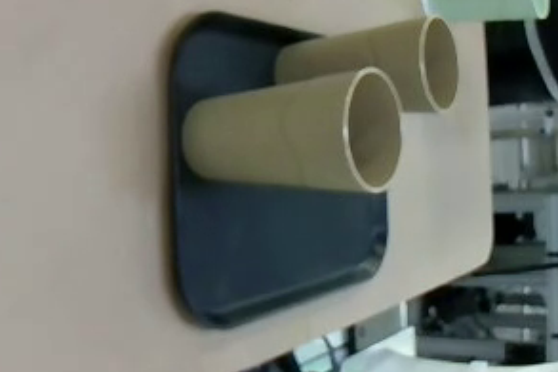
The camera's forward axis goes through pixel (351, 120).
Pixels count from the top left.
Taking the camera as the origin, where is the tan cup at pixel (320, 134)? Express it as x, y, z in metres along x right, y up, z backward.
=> (-0.020, -0.009, -0.457)
